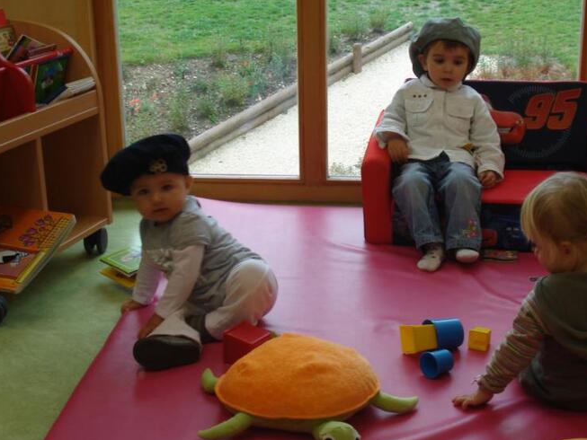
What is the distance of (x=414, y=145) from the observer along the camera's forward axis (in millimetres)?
3545

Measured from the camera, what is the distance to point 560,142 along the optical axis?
3676 mm

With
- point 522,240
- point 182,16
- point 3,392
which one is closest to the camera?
point 3,392

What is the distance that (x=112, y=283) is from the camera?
3273 mm

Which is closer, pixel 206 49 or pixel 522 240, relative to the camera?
pixel 522 240

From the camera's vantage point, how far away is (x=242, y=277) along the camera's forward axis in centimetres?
263

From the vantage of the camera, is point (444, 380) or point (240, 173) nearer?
point (444, 380)

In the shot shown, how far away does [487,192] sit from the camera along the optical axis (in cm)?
338

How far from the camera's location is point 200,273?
266 cm

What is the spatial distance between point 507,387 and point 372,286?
2.55 ft

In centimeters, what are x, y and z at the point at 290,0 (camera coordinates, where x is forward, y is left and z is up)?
(396, 1, 90)

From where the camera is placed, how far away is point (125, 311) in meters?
2.87

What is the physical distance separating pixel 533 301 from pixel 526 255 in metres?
1.21

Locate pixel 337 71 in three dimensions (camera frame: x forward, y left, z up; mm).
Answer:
(4021, -185, 623)

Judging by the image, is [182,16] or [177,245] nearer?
[177,245]

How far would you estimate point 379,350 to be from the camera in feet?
8.45

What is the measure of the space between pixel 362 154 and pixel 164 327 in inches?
69.8

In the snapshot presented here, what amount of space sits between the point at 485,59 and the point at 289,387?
7.28 feet

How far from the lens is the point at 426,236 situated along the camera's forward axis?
127 inches

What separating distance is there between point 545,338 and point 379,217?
1.28 m

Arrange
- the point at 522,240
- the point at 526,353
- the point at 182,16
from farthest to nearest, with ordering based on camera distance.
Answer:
the point at 182,16, the point at 522,240, the point at 526,353

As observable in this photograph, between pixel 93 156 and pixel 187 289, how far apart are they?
1.12 m

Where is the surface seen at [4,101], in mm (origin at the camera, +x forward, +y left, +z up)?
(3222, 956, 393)
